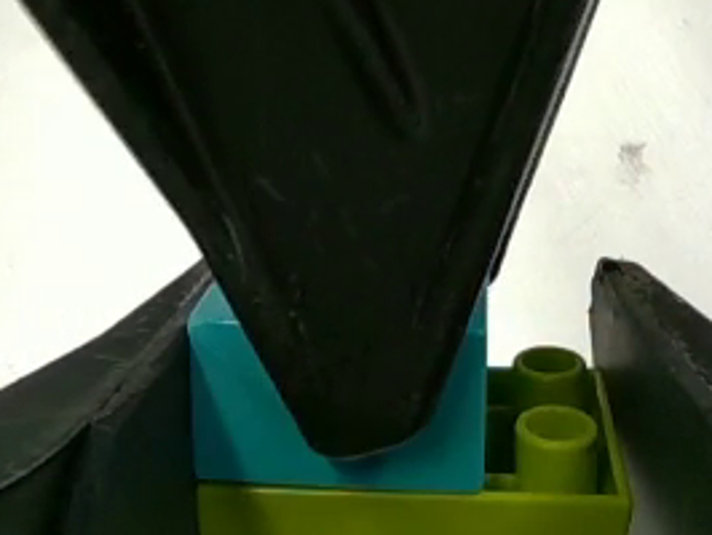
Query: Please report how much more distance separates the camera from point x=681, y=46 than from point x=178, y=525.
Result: 36.8 cm.
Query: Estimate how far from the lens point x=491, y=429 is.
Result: Maybe 12.7 cm.
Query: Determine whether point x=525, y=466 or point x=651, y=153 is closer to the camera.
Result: Point x=525, y=466, it seems.
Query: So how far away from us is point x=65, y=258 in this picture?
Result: That's 37.7 cm.
